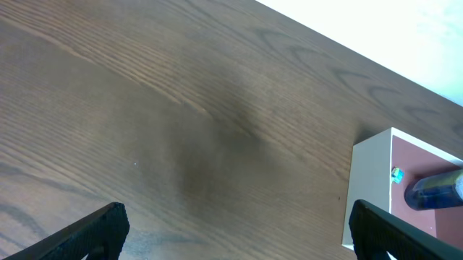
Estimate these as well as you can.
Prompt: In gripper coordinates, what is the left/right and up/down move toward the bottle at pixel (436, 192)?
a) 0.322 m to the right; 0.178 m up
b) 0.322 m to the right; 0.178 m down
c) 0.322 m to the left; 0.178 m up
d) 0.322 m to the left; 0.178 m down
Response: b) 0.322 m to the right; 0.178 m down

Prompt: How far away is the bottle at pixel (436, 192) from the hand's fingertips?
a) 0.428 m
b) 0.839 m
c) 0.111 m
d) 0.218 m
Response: a) 0.428 m

